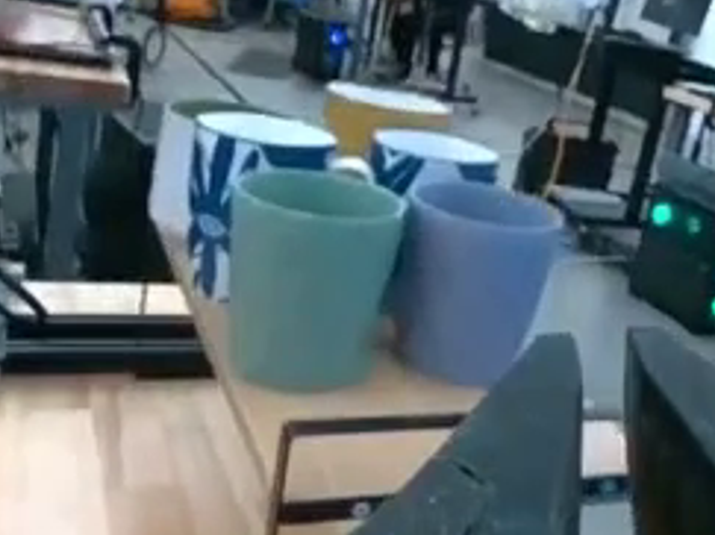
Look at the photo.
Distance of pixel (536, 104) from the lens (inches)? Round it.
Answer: ~190 inches
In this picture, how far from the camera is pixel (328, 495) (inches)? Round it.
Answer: ~16 inches
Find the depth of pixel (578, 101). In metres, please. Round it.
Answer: ~4.71 metres
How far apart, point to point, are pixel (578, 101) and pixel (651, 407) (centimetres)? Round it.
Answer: ~482 centimetres
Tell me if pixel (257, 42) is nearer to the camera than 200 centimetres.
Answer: no
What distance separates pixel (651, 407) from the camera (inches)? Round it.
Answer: ~3 inches
